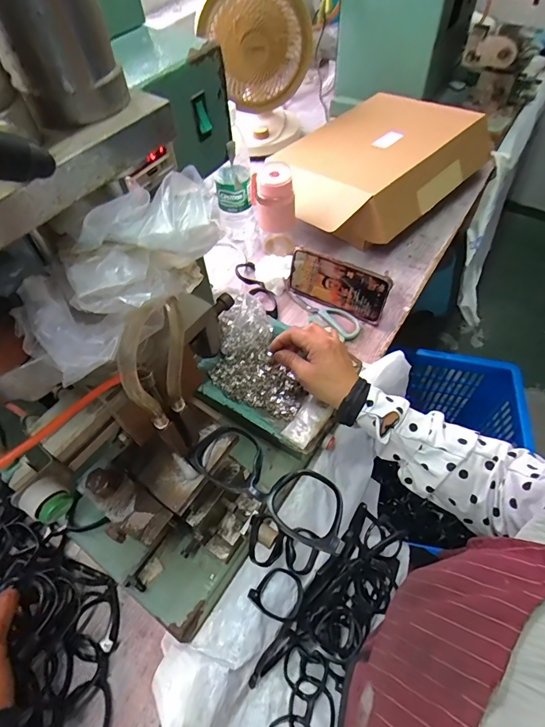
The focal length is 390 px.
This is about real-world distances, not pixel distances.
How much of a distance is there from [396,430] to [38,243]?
1.203 feet

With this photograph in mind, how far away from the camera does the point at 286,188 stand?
2.101 feet

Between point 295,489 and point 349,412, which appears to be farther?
point 295,489

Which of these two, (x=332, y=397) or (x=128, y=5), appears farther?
(x=332, y=397)

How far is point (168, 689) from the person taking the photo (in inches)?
14.37

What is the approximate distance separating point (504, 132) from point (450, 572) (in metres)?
0.963

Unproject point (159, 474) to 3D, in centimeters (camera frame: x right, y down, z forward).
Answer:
(-9.2, 9.0, 31.8)

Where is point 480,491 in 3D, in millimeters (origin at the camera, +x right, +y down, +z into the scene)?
(209, 128, 394)

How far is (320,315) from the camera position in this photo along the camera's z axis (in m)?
0.648

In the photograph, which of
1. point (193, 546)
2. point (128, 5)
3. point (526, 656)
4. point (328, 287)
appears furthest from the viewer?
point (328, 287)

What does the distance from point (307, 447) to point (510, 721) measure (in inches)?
10.71

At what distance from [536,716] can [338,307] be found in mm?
531

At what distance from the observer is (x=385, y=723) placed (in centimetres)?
24.5

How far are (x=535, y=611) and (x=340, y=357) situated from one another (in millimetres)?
275

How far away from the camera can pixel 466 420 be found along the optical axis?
1.193 m

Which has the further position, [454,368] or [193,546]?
[454,368]

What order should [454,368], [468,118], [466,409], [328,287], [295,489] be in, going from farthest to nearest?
[466,409] > [454,368] > [468,118] > [328,287] > [295,489]

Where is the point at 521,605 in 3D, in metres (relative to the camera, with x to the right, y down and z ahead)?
(0.151, 0.147, 0.240)

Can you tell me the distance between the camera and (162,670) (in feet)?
1.230

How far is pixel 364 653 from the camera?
426 mm

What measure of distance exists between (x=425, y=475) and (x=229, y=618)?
0.829 feet

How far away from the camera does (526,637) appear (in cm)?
22.7

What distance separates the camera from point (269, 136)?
949 millimetres
